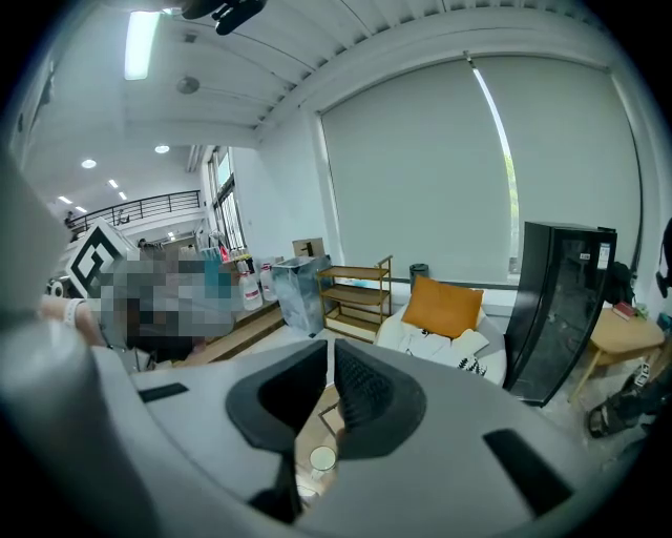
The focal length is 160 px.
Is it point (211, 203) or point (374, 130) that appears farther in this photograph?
point (211, 203)

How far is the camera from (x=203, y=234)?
16.883 feet

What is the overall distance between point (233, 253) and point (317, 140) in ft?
11.342

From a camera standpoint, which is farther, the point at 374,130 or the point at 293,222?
the point at 293,222

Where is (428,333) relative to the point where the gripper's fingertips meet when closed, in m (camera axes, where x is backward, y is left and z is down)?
(-0.913, -0.697, 0.462)

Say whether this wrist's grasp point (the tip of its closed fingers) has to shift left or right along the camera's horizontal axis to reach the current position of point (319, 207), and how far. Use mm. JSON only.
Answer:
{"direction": "left", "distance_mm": 170}

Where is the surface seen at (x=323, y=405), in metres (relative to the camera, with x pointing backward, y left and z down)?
(-0.581, 0.052, 0.642)

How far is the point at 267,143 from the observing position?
1960 mm

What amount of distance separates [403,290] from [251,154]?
3.160 m

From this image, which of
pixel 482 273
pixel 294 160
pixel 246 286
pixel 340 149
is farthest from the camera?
pixel 246 286

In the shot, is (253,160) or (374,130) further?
(253,160)

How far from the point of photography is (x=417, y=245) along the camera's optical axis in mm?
1403

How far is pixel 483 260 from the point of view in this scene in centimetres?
106.3

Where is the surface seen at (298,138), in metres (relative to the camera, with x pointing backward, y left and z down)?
(-1.609, 0.444, -1.526)

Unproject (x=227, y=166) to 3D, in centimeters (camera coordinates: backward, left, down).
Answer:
(-377.2, 322.9, -291.1)

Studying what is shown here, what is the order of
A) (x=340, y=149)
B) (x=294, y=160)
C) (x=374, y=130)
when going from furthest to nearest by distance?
1. (x=294, y=160)
2. (x=340, y=149)
3. (x=374, y=130)

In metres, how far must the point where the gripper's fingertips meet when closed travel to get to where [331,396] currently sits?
0.740

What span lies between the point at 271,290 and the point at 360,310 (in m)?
1.332

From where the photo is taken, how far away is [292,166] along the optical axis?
1.805 m

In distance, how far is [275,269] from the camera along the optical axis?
5.399 feet

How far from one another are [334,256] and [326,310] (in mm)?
625

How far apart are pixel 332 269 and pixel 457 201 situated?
4.302 ft

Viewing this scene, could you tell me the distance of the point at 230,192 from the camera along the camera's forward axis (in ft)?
12.964

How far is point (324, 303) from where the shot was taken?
5.647 feet

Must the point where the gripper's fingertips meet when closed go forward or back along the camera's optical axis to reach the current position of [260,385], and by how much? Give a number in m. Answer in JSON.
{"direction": "back", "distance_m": 0.050}

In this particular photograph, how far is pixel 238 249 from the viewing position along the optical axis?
382.3 cm

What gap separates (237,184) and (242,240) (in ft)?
5.538
